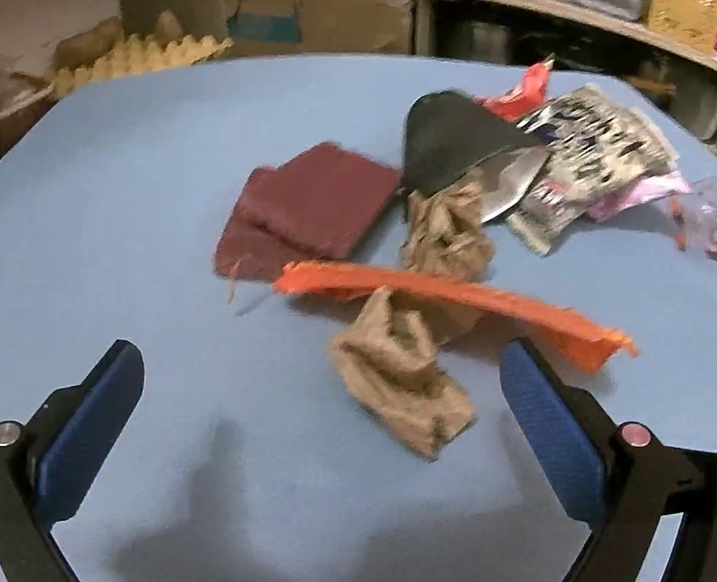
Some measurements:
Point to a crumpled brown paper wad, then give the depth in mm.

column 401, row 384, 147 millimetres

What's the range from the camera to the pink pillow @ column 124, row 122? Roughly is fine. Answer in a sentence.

I can't tell, because I don't see any pink pillow.

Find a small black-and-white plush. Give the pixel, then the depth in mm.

I can't answer that: there isn't a small black-and-white plush in the photo.

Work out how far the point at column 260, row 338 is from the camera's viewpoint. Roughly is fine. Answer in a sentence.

The point at column 260, row 338 has a depth from the camera of 186 millimetres.

